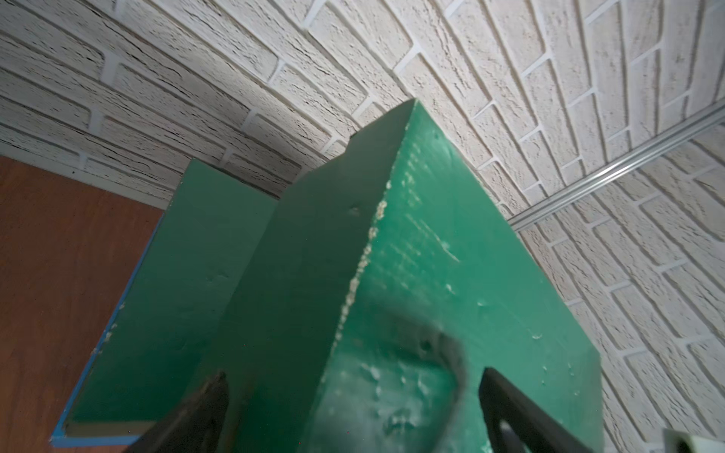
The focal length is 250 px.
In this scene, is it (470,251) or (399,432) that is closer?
(399,432)

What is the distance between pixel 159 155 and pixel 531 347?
574 millimetres

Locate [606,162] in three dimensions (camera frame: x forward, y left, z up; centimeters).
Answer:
(62.2, -61.1, 15.9)

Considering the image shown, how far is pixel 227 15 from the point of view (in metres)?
0.31

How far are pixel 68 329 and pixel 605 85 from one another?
0.91 meters

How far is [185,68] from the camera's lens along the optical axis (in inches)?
13.86

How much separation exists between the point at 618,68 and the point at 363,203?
0.61 meters

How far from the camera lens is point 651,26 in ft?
1.27

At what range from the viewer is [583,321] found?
1.977 feet

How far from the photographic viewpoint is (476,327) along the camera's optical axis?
0.395 ft

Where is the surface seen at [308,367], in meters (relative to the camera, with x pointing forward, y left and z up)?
(0.073, 0.014, -0.037)

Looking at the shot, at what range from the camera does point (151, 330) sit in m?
0.20

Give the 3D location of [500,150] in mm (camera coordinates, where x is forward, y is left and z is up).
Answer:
(550, -309, 163)

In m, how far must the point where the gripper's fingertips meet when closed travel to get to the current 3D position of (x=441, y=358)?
0.03

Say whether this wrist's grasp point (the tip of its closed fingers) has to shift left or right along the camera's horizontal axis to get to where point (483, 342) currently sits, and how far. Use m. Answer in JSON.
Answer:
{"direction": "right", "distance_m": 0.061}

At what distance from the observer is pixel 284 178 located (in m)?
0.53

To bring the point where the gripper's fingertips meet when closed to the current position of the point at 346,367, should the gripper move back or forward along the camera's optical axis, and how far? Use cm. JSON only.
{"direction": "back", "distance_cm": 2.3}

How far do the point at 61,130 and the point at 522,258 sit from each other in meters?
0.63

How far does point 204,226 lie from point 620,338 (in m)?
0.82

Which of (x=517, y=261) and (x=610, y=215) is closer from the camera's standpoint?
(x=517, y=261)

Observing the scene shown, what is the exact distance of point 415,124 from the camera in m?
0.10

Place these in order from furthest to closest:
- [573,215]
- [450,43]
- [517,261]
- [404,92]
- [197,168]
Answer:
[573,215] → [404,92] → [450,43] → [197,168] → [517,261]

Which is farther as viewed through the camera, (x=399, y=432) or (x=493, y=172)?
(x=493, y=172)

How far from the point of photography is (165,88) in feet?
1.21

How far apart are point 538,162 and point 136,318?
0.75 m

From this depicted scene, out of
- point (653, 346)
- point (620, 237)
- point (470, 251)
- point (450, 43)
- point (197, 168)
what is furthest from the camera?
point (620, 237)

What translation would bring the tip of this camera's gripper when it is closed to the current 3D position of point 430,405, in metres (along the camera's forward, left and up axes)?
(0.001, -0.027, -0.011)
